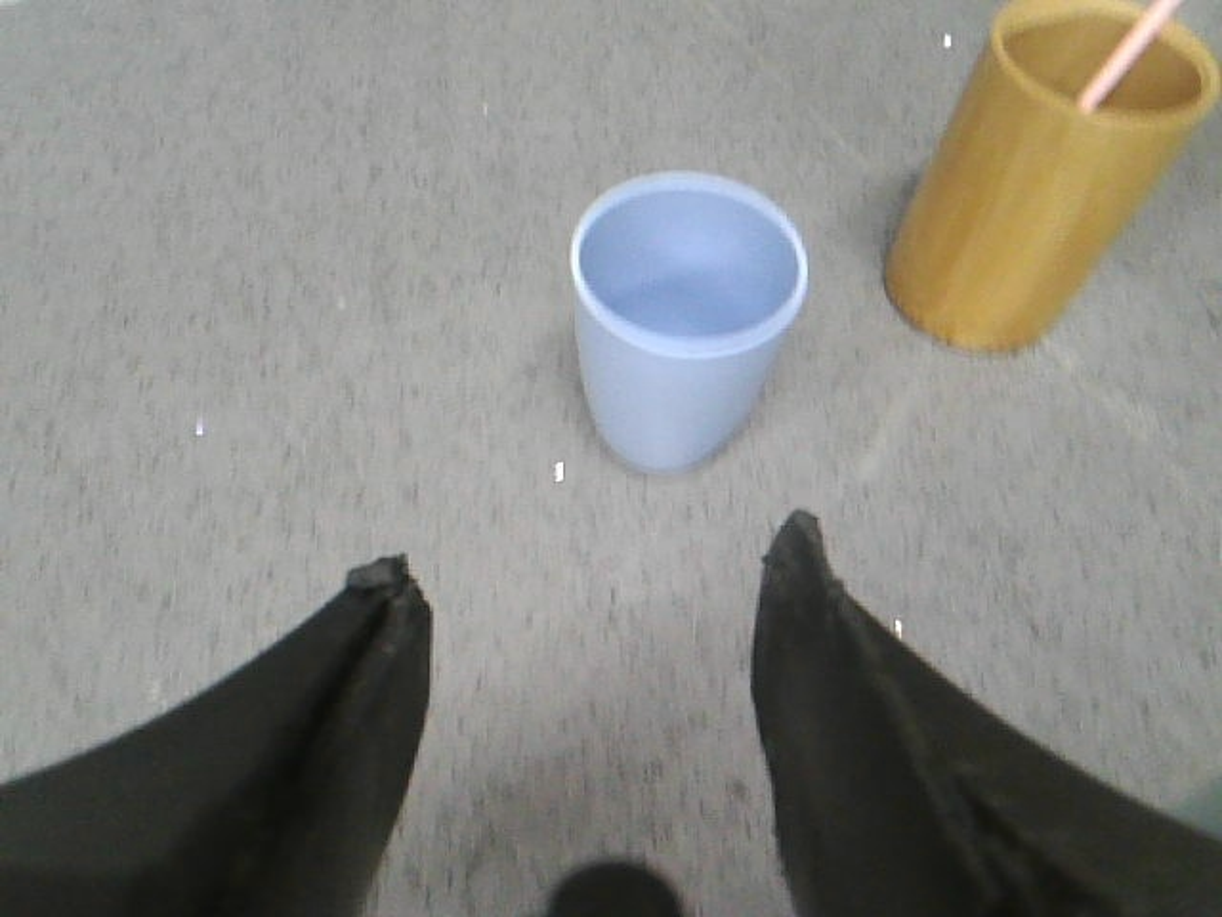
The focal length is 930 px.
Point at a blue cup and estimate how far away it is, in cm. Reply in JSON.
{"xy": [690, 262], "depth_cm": 35.1}
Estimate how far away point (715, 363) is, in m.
0.29
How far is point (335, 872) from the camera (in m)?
0.09
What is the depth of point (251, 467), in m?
0.38
